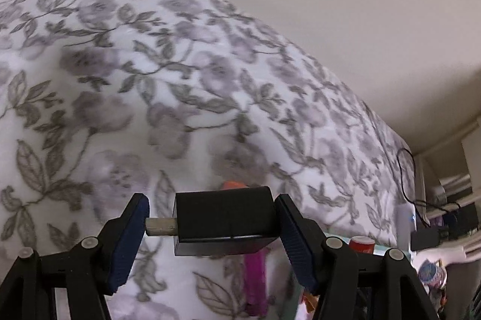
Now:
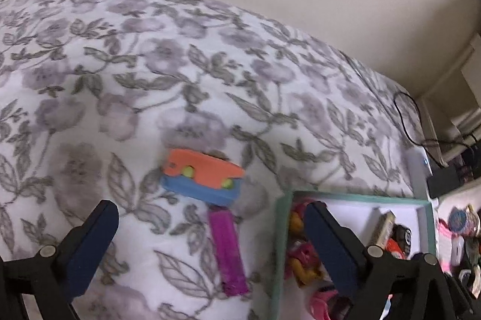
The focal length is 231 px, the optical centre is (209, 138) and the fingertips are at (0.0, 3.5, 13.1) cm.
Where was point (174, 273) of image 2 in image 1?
[207, 293]
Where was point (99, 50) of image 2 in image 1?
[151, 48]
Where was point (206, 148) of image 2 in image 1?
[249, 181]
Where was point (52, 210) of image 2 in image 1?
[89, 221]
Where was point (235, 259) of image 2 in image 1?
[262, 284]
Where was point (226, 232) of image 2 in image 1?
[257, 260]
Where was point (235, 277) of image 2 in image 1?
[260, 300]
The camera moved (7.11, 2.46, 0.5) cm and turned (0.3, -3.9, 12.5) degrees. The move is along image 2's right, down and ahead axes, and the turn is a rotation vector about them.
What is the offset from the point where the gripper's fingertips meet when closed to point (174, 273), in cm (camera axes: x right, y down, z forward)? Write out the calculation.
Same point in image 1: (207, 293)
Lens distortion: too large to triangulate
Depth by eye: about 17.0 cm
Right of the camera: about -3.0 cm
Down from the camera: about 11.4 cm
Offset = (right, down, depth) - fingertips = (-3.0, 11.4, 17.0) - (0.0, 3.5, 13.1) = (-3.0, 7.9, 3.9) cm
Is that point where the fingertips would close? no
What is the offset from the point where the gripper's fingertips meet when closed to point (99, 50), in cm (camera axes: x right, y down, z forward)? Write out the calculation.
Same point in image 1: (151, 48)
Lens distortion: too large to triangulate
Depth by eye: about 27.1 cm
Right of the camera: about -14.9 cm
Down from the camera: about -12.0 cm
Offset = (right, down, depth) - fingertips = (-14.9, -12.0, 27.1) - (0.0, 3.5, 13.1) = (-14.9, -15.5, 14.0) cm
Is that point where the fingertips would close? no
